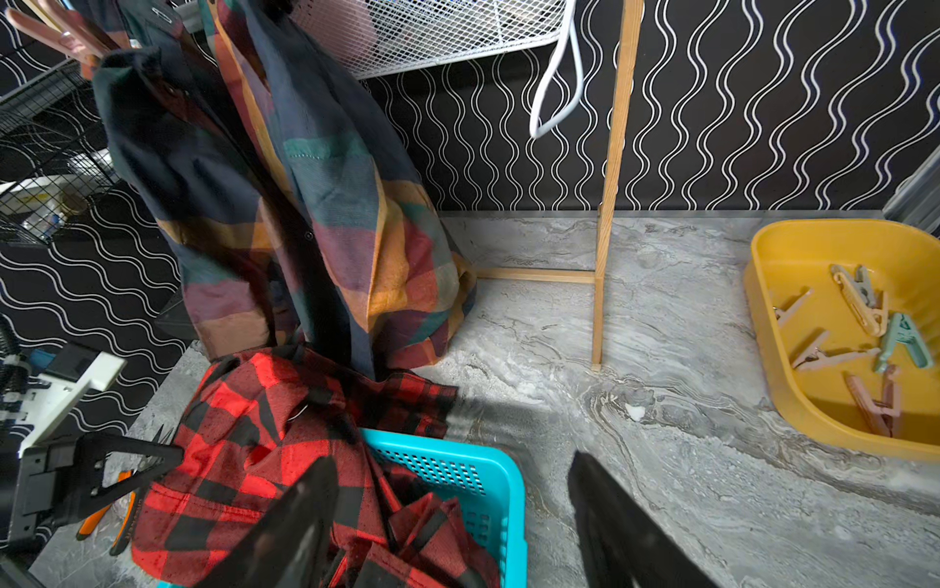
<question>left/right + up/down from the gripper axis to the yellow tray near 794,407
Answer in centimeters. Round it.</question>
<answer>You'd move 33cm to the right and 15cm down.</answer>
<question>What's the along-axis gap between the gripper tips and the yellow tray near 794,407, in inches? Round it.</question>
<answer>7in from the fingertips.</answer>
